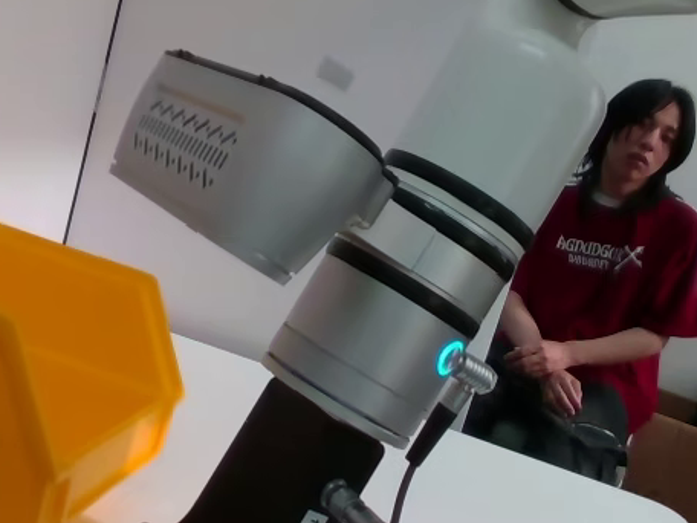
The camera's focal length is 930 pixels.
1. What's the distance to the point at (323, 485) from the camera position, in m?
0.320
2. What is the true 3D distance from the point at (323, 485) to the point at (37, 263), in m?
0.285
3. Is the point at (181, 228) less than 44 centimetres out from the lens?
no
